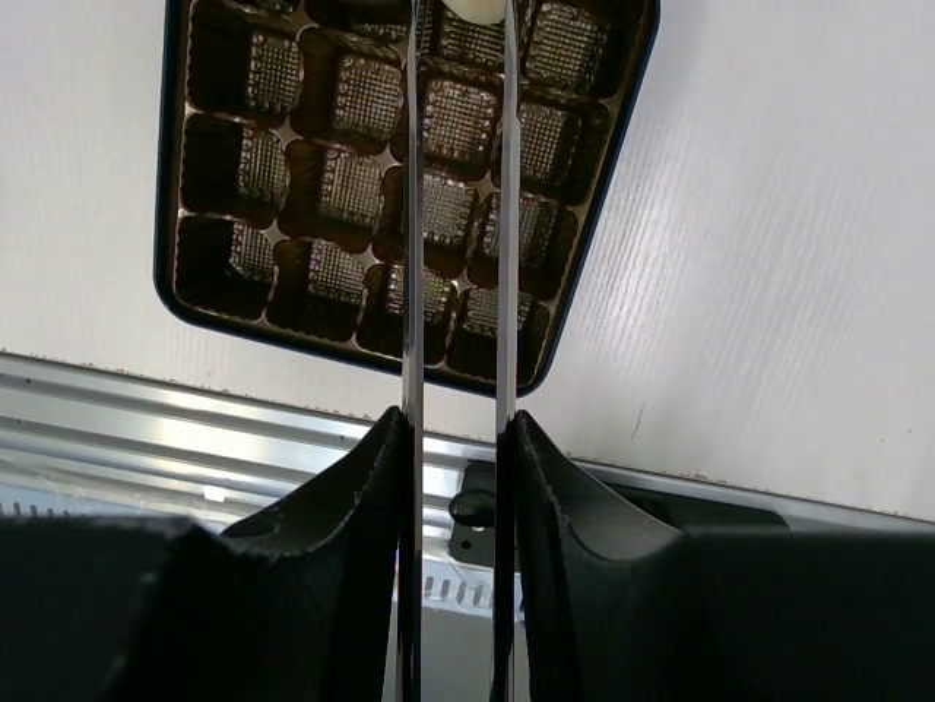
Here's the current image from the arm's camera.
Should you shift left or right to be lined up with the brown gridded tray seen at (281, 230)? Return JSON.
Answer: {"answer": "left"}
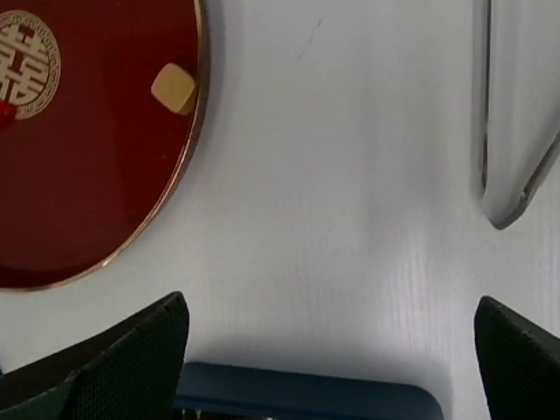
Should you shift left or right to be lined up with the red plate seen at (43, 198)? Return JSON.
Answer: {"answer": "left"}
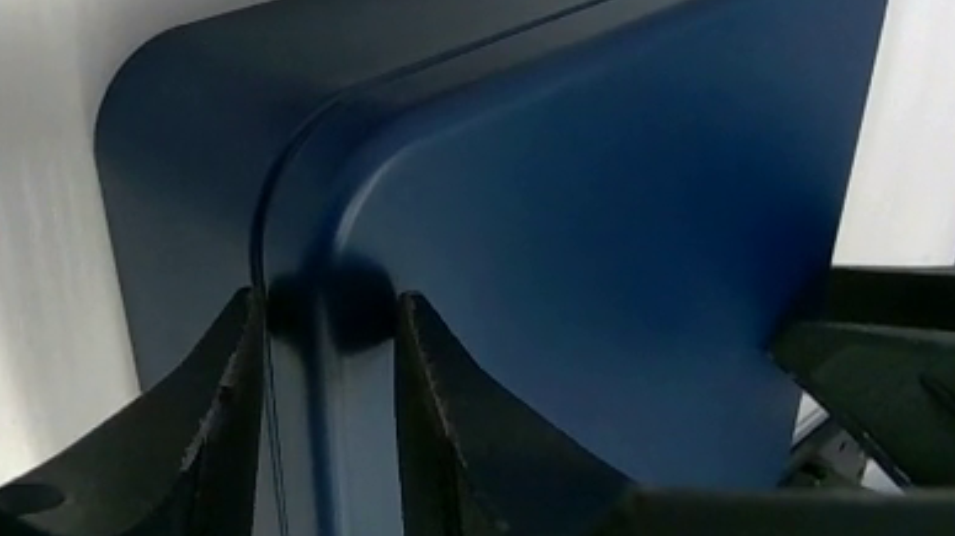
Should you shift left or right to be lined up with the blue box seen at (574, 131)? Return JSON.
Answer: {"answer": "right"}
